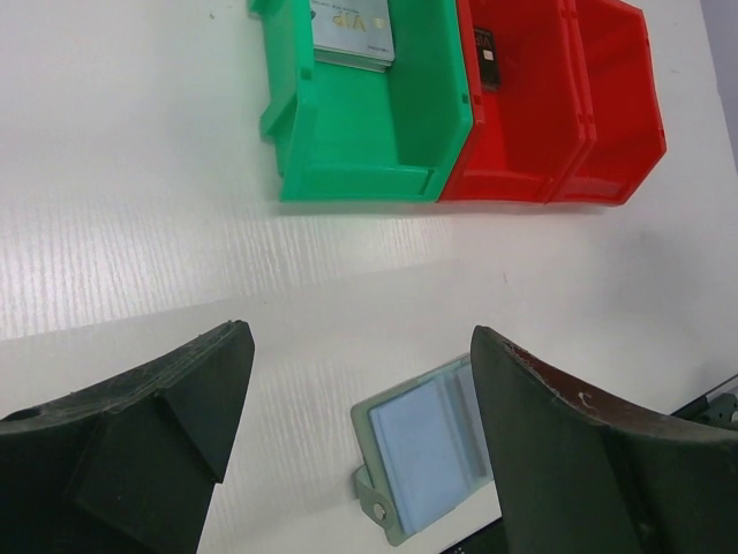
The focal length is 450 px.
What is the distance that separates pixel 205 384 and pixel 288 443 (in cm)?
19.9

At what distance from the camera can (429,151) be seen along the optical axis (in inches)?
12.69

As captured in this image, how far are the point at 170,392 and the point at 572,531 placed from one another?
7.8 centimetres

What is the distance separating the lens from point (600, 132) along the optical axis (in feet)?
1.516

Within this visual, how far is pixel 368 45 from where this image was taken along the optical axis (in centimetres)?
33.3

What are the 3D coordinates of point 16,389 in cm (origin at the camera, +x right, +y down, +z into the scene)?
(-18.1, 5.5, 22.6)

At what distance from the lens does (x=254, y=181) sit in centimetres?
29.9

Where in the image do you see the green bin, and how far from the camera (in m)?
(358, 179), 0.297 m

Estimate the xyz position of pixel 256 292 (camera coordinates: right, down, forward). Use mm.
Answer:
(-76, 7, 292)

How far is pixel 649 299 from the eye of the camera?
51.0 cm

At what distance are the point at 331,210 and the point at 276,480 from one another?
0.604ft

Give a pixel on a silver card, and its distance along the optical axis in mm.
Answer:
(352, 29), 328 mm

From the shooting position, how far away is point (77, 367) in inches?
9.45

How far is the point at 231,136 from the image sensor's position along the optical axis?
29.5cm

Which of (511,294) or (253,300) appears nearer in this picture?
(253,300)

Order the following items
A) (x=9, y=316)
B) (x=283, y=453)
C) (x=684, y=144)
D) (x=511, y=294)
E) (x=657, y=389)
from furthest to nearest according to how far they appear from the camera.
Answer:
(x=684, y=144) → (x=657, y=389) → (x=511, y=294) → (x=283, y=453) → (x=9, y=316)

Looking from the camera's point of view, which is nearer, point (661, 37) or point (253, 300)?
point (253, 300)

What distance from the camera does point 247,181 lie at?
0.975 ft

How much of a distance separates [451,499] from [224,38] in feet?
1.202
